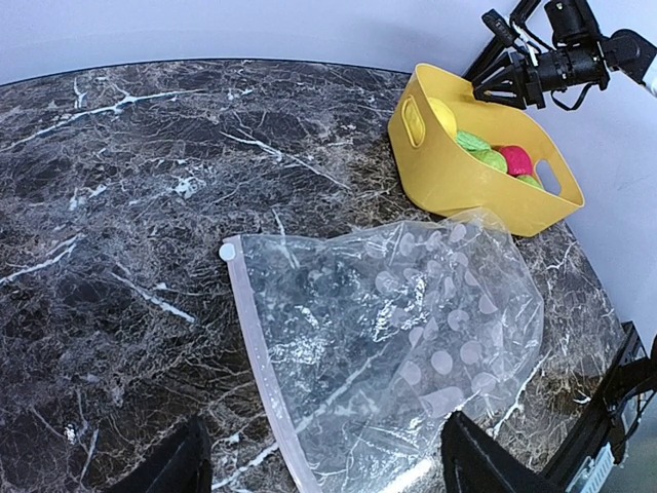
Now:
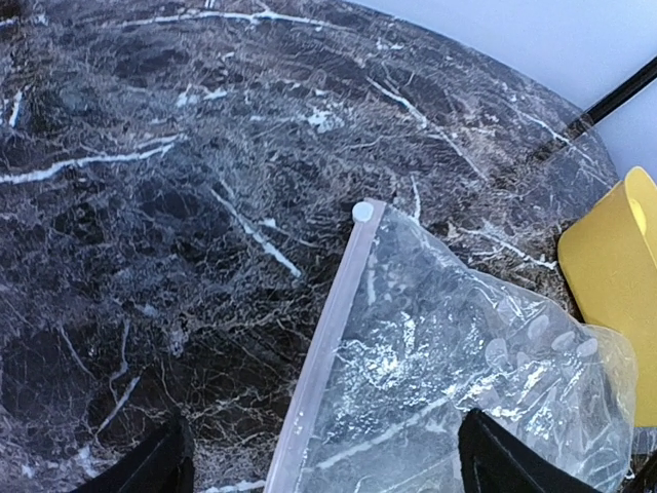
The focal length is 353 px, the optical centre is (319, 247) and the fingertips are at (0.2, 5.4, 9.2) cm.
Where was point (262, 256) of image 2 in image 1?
[161, 314]
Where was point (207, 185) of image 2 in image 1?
[108, 270]
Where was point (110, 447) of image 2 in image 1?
[93, 488]
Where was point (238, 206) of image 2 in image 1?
[135, 280]
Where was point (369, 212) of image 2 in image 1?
[231, 249]
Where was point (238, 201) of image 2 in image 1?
[134, 276]
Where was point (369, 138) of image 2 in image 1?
[229, 188]
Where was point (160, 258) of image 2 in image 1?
[88, 336]
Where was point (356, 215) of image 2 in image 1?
[224, 257]
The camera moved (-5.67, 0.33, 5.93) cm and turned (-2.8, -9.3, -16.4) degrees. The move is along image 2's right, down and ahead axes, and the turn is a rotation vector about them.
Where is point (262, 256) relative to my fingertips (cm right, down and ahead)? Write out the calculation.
Same point in image 1: (161, 314)
Lens distortion: too large to triangulate
Depth by eye: about 23.0 cm
Right of the camera = (x - centre x) * depth / focal length = (262 - 319) * 23.0 / 353 = -3.7 cm
Down from the camera = (y - centre y) * depth / focal length = (256 - 247) * 23.0 / 353 = 0.6 cm
From the fingertips = (right, down, depth) - fingertips = (-3.7, 0.6, 23.0) - (0.2, 5.4, 9.2) = (-3.9, -4.8, 13.8) cm
Between the fingers? no
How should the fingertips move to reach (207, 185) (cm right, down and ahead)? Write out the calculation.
Same point in image 1: (108, 270)
Lens distortion: too large to triangulate
Depth by eye: about 23.4 cm
Right of the camera: about -7.8 cm
Down from the camera: about -4.3 cm
From the fingertips = (right, down, depth) - fingertips = (-7.8, -4.3, 23.4) - (0.2, 5.4, 9.2) = (-8.0, -9.7, 14.2) cm
Between the fingers? no
